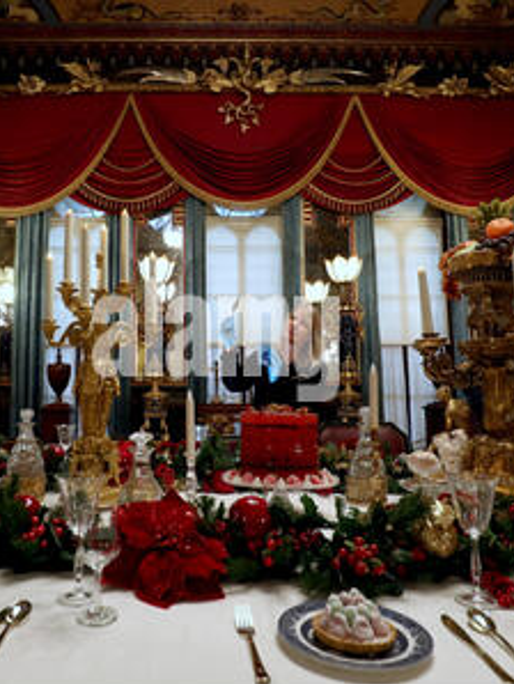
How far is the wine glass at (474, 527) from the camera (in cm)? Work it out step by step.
Edges: (475, 477), (464, 604)
True size: about 25.7 cm
Size in pixels = sqrt((475 - 464)^2 + (604 - 477)^2) = 127 px
Focal length: about 480 px
Distance = focal length * true size / size in pixels = 480 * 25.7 / 127 = 97.1 cm
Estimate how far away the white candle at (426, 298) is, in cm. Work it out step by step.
Edges: (423, 268), (428, 336)
True size: about 22.0 cm
Size in pixels = sqrt((428 - 423)^2 + (336 - 268)^2) = 68 px
Distance = focal length * true size / size in pixels = 480 * 22.0 / 68 = 155.3 cm
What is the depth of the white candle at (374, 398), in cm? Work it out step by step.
Edges: (372, 364), (375, 431)
True size: about 19.9 cm
Size in pixels = sqrt((375 - 372)^2 + (431 - 364)^2) = 67 px
Distance = focal length * true size / size in pixels = 480 * 19.9 / 67 = 142.6 cm
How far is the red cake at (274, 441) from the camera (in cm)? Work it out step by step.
Edges: (240, 441), (319, 441)
True size: about 24.7 cm
Size in pixels = 319 - 240 = 79 px
Distance = focal length * true size / size in pixels = 480 * 24.7 / 79 = 150.1 cm
